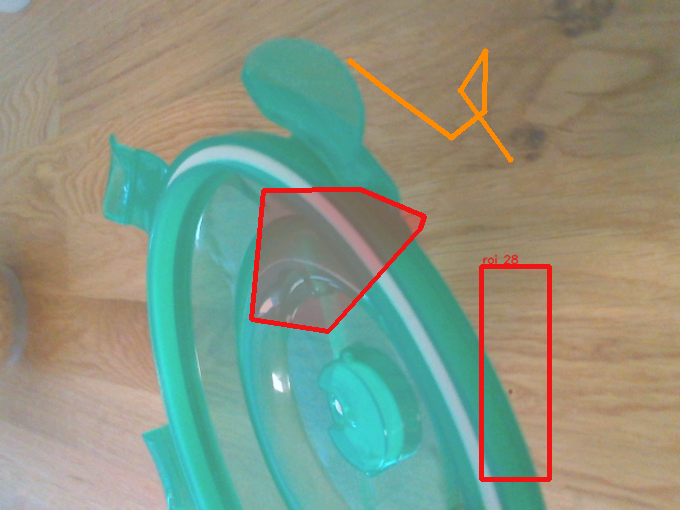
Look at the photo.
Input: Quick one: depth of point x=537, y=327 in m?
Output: 0.196
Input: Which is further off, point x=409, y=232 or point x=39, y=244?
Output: point x=39, y=244
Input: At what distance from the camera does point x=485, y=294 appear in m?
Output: 0.207
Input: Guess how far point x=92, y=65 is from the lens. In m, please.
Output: 0.359
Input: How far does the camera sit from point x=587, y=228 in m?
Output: 0.184
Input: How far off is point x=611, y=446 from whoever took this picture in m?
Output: 0.185
